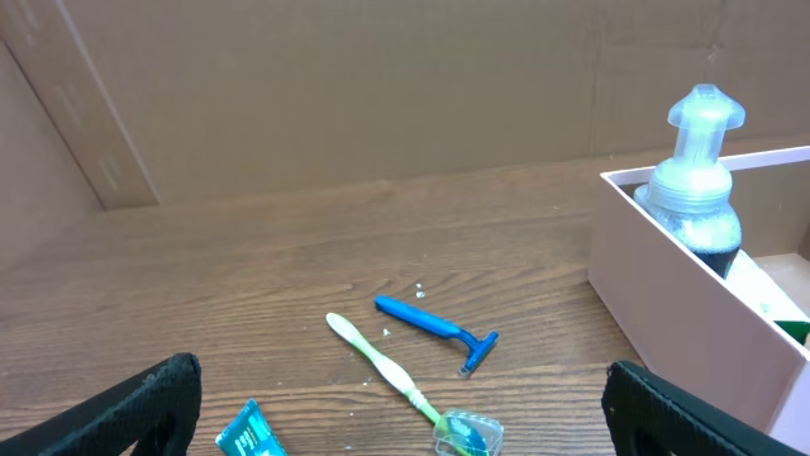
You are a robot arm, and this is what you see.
Knock the blue razor at pixel (395, 308) into the bottle at pixel (685, 195): which way does the bottle at pixel (685, 195) go on camera, right or left?
Right

If something is placed just left of the bottle at pixel (685, 195) in the picture, is it on the side of the bottle at pixel (685, 195) that faces the green toothbrush at pixel (395, 374)?
Yes

Rebuilding this photo as paper cutout layers, should the blue razor at pixel (395, 308) be placed in front of the bottle at pixel (685, 195)?
No

